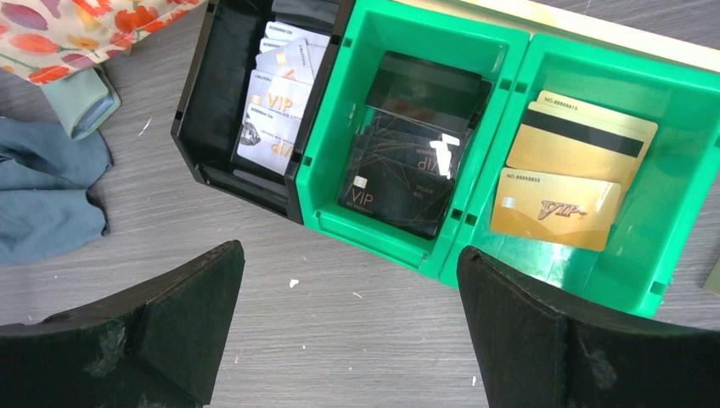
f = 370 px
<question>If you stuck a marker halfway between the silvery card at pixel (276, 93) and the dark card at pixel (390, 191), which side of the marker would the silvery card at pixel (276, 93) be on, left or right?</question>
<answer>left</answer>
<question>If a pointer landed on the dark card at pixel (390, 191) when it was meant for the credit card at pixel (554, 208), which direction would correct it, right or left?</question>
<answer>right</answer>
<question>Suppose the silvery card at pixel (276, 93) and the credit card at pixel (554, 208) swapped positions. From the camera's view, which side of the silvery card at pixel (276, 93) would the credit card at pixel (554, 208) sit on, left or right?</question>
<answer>left</answer>
